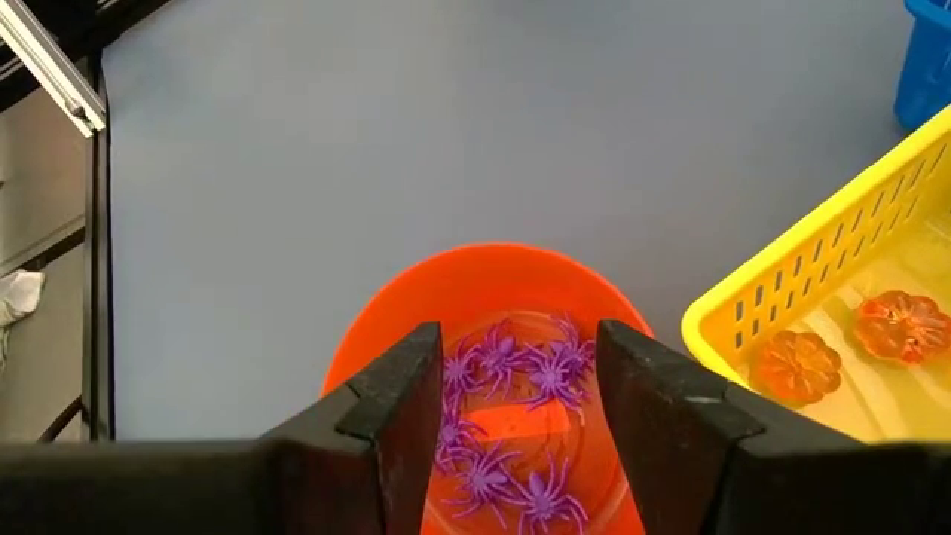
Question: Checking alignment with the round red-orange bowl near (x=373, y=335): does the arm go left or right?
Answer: Left

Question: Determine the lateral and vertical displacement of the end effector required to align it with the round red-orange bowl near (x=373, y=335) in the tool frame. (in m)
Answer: Left 0.048 m and down 0.032 m

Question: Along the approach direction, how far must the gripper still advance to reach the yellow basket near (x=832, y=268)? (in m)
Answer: 0.051 m

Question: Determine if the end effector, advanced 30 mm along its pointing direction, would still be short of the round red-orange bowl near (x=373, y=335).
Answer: Yes

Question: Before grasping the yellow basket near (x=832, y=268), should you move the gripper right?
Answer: Yes

